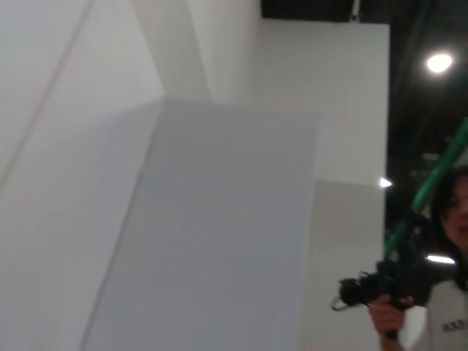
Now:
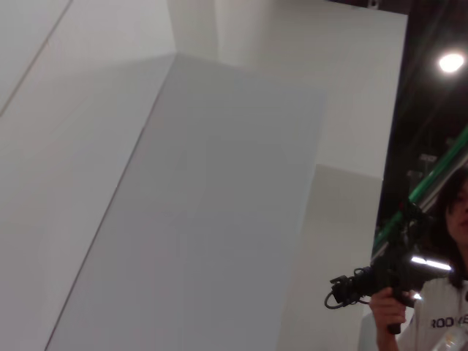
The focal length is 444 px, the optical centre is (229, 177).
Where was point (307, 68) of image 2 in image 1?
[297, 86]
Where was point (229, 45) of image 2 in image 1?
[218, 76]
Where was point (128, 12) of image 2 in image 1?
[113, 67]
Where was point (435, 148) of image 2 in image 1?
[435, 146]
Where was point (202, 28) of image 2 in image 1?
[189, 65]
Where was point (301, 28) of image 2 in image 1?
[287, 49]
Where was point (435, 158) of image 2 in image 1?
[437, 156]
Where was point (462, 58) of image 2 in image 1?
[450, 57]
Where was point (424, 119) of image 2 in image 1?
[421, 120]
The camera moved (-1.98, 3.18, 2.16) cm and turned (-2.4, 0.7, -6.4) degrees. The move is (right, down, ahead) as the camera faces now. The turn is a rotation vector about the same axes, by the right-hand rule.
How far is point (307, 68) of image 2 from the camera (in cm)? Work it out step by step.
In image 1: (297, 86)
Lens distortion: small
Without the rotation = (297, 86) rotated by (2.4, -0.7, 6.4) degrees = (303, 75)
Parallax in y = 75 - 68 = 7 px, too small to triangulate
Depth ~ 227.2 cm
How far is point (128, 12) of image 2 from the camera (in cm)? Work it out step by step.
In image 1: (113, 67)
Lens distortion: small
Without the rotation = (113, 67) rotated by (2.4, -0.7, 6.4) degrees = (120, 34)
Parallax in y = 34 - 12 = 22 px
Pixels from centre = 34 - 177 = -143 px
Depth = (focal length * move down - pixels from centre * move ahead) / parallax = (444 * 3.18 - (-143) * 2.16) / 22 = (1411.92 - (-308.88)) / 22 = 1720.8 / 22 = 78.2 cm
